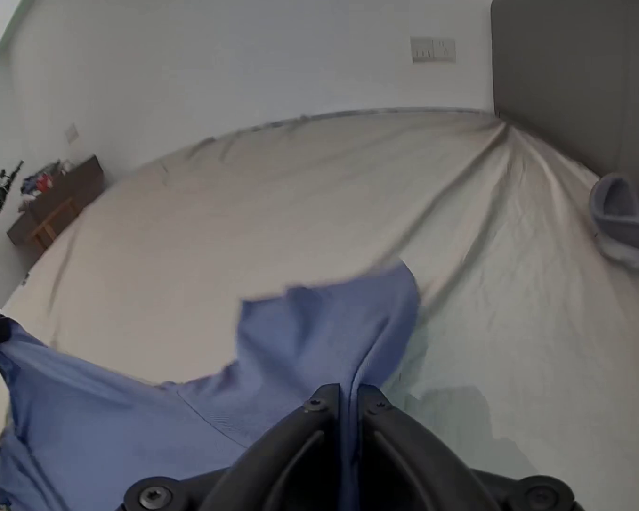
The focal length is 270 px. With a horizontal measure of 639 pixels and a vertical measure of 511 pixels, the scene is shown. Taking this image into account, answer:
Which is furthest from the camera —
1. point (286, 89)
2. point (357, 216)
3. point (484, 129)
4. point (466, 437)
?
point (286, 89)

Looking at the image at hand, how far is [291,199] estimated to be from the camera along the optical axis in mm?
466

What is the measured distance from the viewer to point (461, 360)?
0.18 metres

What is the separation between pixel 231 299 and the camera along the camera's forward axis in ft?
1.00

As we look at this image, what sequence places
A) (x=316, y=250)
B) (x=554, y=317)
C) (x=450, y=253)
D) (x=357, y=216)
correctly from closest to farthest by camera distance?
(x=554, y=317)
(x=450, y=253)
(x=316, y=250)
(x=357, y=216)

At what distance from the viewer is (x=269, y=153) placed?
0.74 m

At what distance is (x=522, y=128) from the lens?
0.63m

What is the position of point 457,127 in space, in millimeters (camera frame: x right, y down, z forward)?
(396, -392, 670)

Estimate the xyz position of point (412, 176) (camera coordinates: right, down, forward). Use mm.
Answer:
(162, -144, 445)

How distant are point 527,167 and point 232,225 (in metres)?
0.57

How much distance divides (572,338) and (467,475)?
0.23m

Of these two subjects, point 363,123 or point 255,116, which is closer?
point 363,123

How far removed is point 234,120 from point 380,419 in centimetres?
133.8

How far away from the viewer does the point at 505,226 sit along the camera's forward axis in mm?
294

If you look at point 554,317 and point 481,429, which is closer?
point 481,429

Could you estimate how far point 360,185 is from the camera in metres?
0.45

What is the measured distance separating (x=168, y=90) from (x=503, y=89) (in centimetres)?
147.4

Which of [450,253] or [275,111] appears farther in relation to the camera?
[275,111]

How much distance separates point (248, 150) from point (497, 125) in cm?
81.2

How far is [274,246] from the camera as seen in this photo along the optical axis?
364mm

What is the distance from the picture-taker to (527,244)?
0.26 metres

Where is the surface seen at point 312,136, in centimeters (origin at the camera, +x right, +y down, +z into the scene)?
(-2.7, -37.0, 78.7)

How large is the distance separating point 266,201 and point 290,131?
56.3 cm
